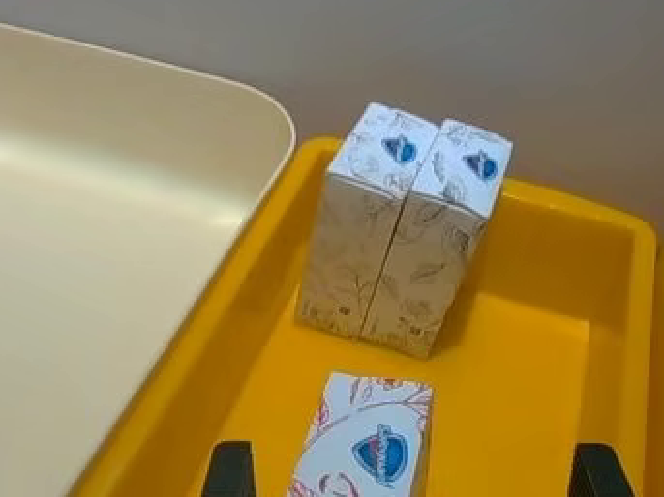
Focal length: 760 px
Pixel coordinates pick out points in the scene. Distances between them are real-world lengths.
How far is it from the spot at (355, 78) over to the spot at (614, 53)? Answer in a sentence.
The real-world distance between the spot at (355, 78) and the spot at (614, 53) is approximately 12.7 centimetres.

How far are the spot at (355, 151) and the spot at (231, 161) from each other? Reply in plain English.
Straight-line distance, the spot at (355, 151) to the spot at (231, 161): 12.5 centimetres.

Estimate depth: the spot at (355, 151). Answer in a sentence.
As far as I can tell, the spot at (355, 151) is 33.2 centimetres from the camera.

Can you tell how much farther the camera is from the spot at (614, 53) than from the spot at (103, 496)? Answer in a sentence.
Measured from the camera, the spot at (614, 53) sits behind the spot at (103, 496) by 10.7 centimetres.

